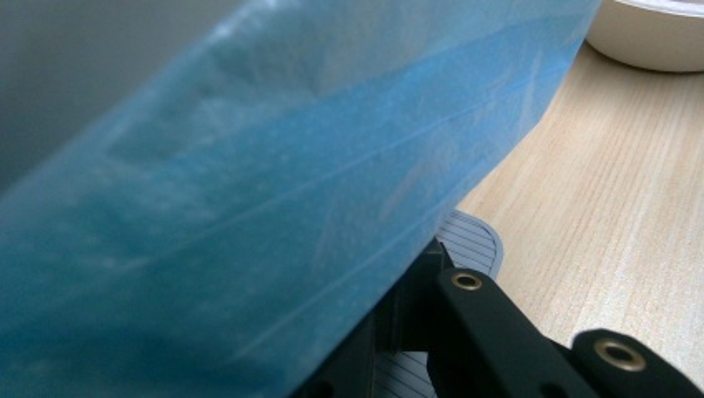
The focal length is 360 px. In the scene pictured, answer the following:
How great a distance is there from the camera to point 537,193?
155 mm

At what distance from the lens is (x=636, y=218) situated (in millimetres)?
141

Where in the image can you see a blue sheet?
(249, 206)

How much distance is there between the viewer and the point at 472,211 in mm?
153

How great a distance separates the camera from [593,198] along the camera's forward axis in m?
0.15

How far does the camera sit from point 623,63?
0.21 m

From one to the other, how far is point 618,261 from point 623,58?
13.4cm

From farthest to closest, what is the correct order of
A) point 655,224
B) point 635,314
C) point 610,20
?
point 610,20, point 655,224, point 635,314

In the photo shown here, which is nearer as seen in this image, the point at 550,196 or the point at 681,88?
the point at 550,196

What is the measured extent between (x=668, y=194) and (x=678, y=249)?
2.8 centimetres

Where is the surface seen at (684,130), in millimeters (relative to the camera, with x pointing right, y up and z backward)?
(156, 33, -168)

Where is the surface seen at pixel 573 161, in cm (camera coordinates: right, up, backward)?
(10.1, 1.7, -16.4)

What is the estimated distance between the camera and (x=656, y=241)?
134 mm

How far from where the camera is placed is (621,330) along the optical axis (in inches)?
4.54

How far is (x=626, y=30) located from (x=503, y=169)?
0.329ft

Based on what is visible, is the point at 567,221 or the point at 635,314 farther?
the point at 567,221

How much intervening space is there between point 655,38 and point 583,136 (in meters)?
0.06

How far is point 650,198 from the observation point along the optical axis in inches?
5.75
